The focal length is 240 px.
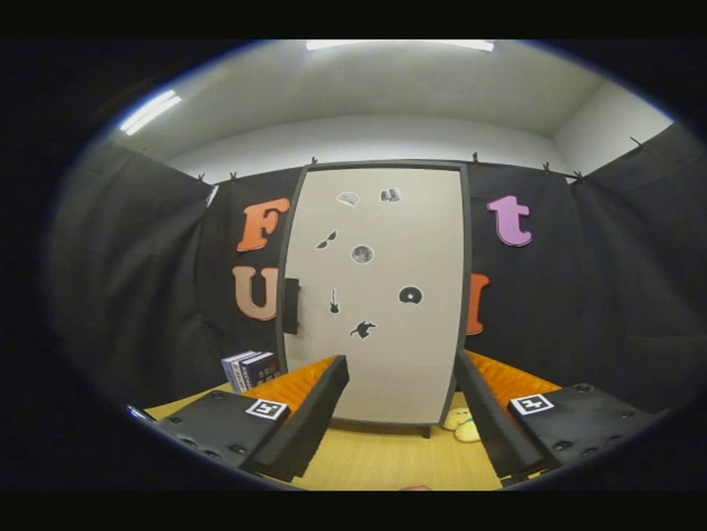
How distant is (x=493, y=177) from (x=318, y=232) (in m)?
0.843

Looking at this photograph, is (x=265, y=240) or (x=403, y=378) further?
(x=265, y=240)

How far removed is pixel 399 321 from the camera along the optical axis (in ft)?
1.451

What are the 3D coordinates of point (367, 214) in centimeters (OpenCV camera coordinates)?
(2.6, -12.4, 49.9)

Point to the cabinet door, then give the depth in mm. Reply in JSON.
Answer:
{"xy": [393, 354], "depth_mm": 434}

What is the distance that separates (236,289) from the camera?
1.091 metres

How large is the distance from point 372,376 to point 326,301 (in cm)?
19.8

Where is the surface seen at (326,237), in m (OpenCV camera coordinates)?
(-0.058, -0.069, 0.510)

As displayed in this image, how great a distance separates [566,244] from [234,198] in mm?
1696

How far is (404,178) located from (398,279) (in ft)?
0.842

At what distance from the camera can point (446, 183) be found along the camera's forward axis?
0.473 m

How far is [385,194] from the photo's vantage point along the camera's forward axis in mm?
500

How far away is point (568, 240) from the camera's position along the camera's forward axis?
0.714 metres

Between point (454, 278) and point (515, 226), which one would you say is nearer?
point (454, 278)

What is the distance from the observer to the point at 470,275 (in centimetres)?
42.6

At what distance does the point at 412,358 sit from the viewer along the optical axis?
42.3cm

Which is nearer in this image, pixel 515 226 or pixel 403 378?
pixel 403 378

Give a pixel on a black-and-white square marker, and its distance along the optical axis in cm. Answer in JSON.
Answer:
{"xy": [266, 408], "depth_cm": 7.8}

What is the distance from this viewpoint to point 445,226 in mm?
455
